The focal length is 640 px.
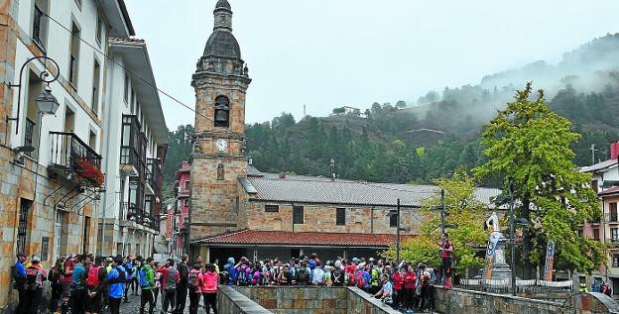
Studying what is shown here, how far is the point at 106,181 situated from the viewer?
22062 millimetres

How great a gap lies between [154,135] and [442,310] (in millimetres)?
25278

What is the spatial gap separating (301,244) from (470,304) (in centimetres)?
3036

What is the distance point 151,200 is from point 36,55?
23.4 m

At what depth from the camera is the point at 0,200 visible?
11266 mm

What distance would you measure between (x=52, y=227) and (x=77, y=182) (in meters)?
1.64

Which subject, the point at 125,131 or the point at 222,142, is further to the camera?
the point at 222,142

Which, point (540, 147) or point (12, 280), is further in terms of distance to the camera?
point (540, 147)

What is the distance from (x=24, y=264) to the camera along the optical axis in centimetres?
1195

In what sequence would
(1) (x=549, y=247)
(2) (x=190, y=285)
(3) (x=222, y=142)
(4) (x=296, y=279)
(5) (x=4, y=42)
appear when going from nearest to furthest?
(5) (x=4, y=42) < (2) (x=190, y=285) < (4) (x=296, y=279) < (1) (x=549, y=247) < (3) (x=222, y=142)

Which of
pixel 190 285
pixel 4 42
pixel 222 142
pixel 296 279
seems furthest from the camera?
pixel 222 142

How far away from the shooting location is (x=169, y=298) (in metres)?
15.0

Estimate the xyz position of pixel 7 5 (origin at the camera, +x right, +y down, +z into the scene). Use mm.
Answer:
(-5374, -2700, 11445)

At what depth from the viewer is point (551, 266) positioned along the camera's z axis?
29453 mm

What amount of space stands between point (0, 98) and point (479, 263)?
30.2m

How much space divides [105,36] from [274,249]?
101ft

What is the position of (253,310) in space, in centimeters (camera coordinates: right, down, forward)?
(-86, 237, 991)

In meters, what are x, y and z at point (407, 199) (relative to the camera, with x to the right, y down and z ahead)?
(8.58, 3.75, 56.50)

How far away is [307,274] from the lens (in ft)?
75.5

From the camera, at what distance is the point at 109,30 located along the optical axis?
2053 cm

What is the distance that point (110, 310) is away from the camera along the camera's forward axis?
597 inches

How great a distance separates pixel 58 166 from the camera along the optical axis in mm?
13938

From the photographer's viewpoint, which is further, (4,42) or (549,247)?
(549,247)
